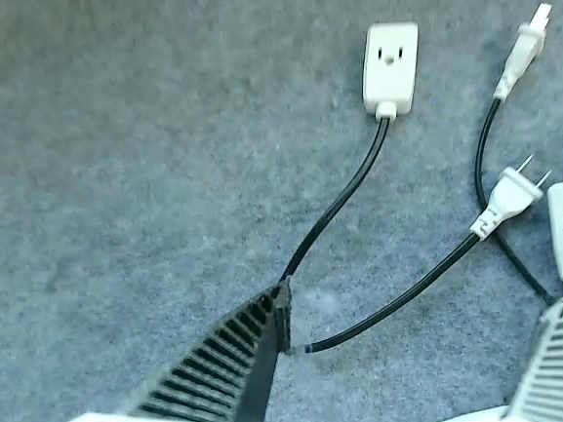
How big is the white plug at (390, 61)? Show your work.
Physical span ~ 5.8 cm
Edges: (386, 117), (393, 23)
Span in the image = sqrt((393 - 386)**2 + (117 - 23)**2) = 94 px
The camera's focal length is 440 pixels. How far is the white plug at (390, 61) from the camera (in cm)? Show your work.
Distance from the camera = focal length * physical span / span in the image = 440 * 5.8 / 94 = 27.1 cm
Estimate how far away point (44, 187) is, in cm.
32.1
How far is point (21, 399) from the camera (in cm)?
27.8
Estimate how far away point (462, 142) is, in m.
0.27
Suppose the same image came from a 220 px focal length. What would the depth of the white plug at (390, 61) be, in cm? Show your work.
Distance from the camera = focal length * physical span / span in the image = 220 * 5.8 / 94 = 13.6 cm
